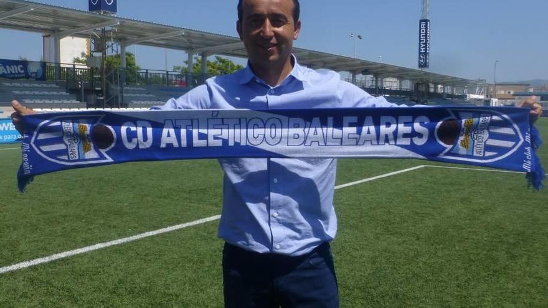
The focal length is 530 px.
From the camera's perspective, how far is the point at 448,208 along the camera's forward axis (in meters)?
7.17

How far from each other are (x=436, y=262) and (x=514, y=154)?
2646 millimetres

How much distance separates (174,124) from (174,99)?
0.13m

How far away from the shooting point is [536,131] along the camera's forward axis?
8.09 ft

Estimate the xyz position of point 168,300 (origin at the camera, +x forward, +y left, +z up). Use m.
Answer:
(3.97, 0.80, -1.10)

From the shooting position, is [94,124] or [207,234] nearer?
[94,124]

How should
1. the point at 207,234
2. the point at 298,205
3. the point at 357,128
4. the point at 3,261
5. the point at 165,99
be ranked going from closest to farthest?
the point at 298,205
the point at 357,128
the point at 3,261
the point at 207,234
the point at 165,99

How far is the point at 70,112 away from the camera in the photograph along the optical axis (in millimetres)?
2568

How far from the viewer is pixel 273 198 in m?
1.96

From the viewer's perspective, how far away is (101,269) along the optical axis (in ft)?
15.1

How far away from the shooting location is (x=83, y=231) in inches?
231

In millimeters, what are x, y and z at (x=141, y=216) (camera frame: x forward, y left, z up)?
(6582, 1662, -778)

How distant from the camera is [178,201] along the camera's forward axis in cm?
745

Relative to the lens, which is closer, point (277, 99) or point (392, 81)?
point (277, 99)

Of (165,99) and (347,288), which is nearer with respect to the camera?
(347,288)

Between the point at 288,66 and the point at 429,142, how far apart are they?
0.89m

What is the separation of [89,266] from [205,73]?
27.8 metres

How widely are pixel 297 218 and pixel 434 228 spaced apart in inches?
178

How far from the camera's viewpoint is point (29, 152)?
252 centimetres

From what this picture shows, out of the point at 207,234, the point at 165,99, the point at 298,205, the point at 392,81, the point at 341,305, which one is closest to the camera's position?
the point at 298,205

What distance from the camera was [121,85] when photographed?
89.0 feet

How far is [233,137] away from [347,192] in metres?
6.08

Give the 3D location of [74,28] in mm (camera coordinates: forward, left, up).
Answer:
(24281, 9202, 5800)
